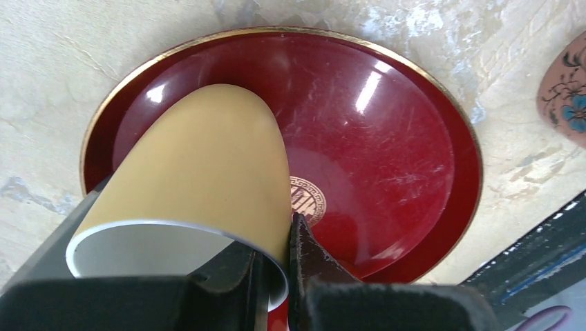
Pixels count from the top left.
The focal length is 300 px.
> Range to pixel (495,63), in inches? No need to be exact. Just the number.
7
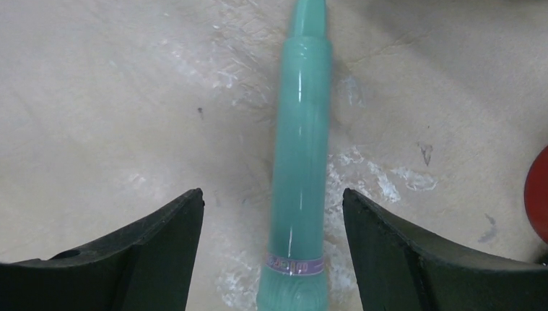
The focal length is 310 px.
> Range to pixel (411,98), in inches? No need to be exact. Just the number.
8
